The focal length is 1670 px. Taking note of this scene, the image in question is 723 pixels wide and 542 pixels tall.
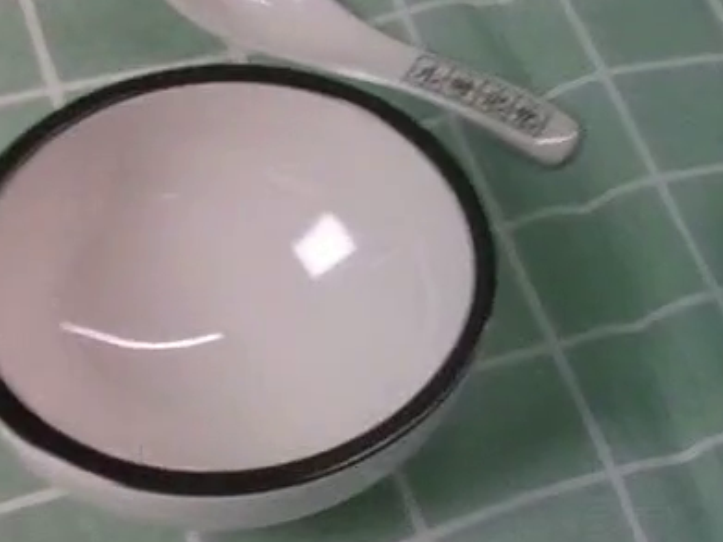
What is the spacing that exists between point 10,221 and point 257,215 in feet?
0.178

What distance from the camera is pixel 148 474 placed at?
1.109 feet

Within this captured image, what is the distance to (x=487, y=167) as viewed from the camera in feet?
1.490

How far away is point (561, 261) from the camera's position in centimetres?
43.6

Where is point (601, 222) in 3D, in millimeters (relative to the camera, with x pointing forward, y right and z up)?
(444, 63, 13)

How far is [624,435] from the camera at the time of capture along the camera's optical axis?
0.405 m

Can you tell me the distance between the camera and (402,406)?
0.350 meters

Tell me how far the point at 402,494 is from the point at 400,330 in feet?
0.147

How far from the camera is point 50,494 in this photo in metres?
0.395

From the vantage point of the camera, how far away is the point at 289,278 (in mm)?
396

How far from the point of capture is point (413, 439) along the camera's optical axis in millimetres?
351

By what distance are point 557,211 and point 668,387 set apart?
2.38 inches

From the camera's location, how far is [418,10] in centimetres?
48.7

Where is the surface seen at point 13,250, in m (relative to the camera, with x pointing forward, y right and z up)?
(0.379, -0.072, 0.004)

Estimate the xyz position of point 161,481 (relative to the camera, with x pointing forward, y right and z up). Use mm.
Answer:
(337, -38, -41)

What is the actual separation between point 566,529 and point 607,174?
0.110 metres
